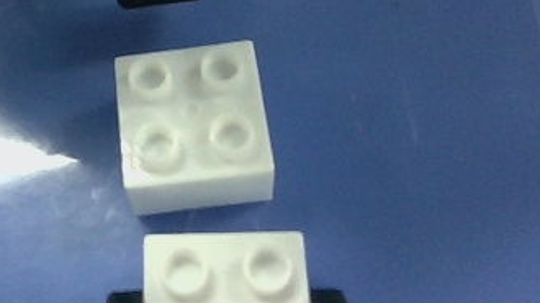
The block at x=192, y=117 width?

A gripper closing on the block at x=192, y=117 needs an opening of about 3.2 cm.

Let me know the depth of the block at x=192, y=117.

The distance between the lens and the block at x=192, y=117 is 16.6 cm.

